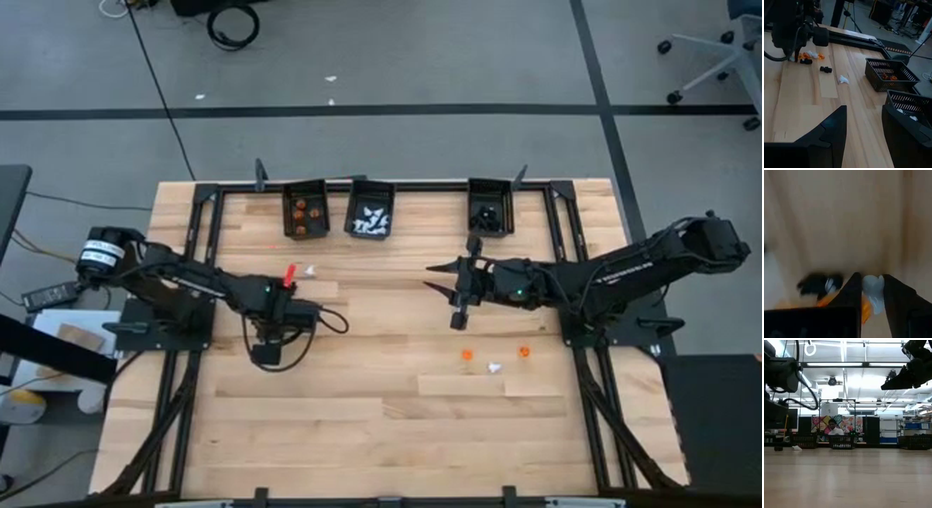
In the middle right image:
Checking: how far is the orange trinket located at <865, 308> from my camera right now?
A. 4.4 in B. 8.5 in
A. 4.4 in
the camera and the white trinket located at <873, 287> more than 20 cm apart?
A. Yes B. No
B. No
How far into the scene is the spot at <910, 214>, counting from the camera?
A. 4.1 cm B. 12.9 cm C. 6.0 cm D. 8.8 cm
D. 8.8 cm
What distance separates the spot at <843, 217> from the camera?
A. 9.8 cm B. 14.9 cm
A. 9.8 cm
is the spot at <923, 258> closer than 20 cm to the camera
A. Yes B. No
A. Yes
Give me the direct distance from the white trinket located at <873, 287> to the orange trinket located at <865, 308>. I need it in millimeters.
21 mm
